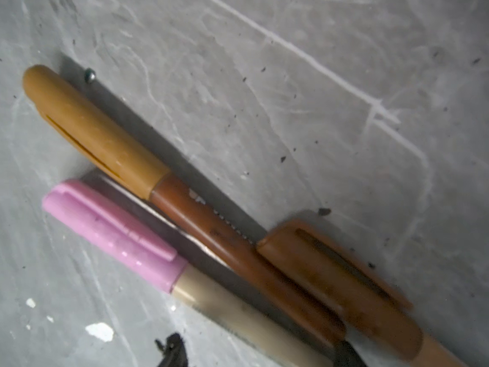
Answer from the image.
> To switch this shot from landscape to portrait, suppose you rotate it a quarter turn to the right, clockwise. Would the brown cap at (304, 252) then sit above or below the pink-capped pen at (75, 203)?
Below
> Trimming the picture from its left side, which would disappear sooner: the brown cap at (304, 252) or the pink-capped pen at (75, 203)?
The pink-capped pen
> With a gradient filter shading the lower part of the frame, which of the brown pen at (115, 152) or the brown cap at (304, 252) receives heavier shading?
The brown cap
